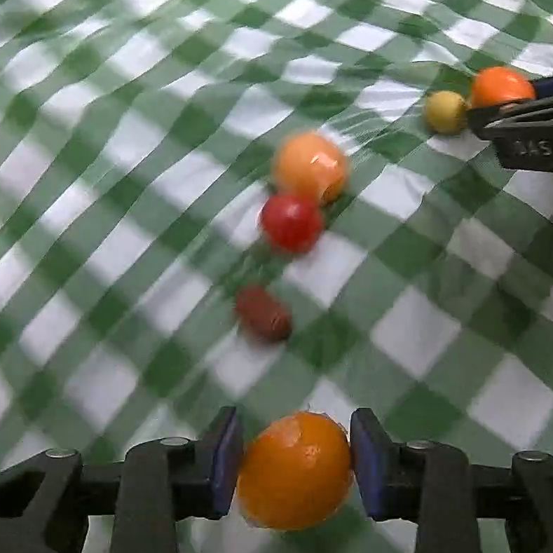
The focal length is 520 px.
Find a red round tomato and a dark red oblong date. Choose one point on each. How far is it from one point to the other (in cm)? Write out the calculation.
Red round tomato: pixel (292, 222), depth ≈ 25.3 cm
Dark red oblong date: pixel (264, 315), depth ≈ 23.9 cm
Difference in the image plane ≈ 4.6 cm
Depth difference = 25.3 − 23.9 = 1.4 cm
Total distance = √(difference in the image plane² + depth difference²) = √(4.6² + 1.4²) = 4.8 cm
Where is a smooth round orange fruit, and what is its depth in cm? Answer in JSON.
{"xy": [294, 481], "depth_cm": 13.0}
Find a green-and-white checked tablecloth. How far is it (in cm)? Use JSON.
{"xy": [35, 36], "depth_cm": 33.1}
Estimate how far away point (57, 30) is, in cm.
33.9
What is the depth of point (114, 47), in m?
0.346
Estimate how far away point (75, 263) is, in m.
0.293
